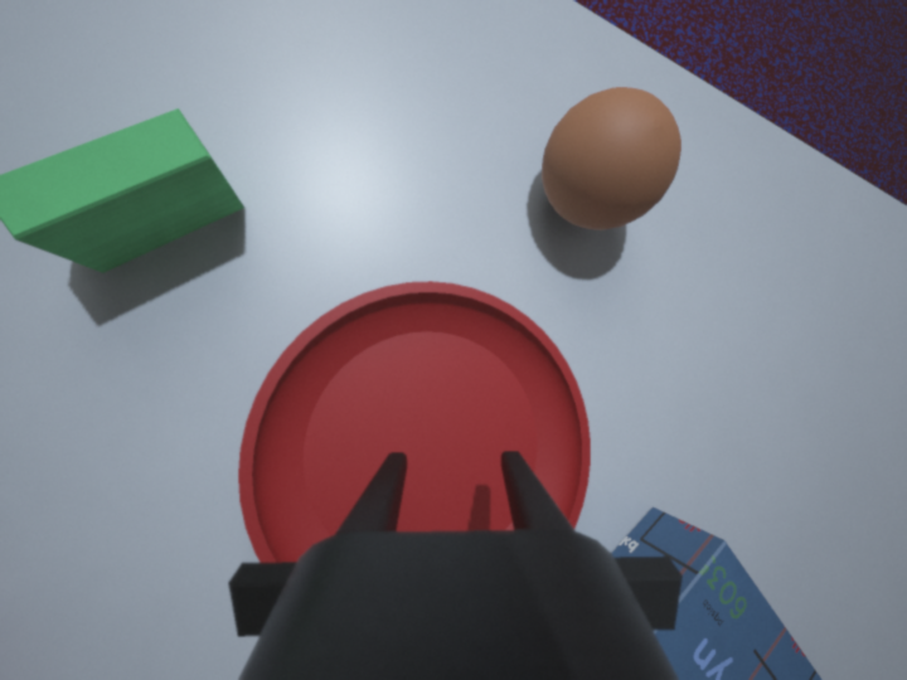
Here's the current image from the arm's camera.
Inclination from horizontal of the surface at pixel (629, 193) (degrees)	52
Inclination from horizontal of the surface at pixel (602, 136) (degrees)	40
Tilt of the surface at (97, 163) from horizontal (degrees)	0
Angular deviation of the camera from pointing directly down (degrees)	15
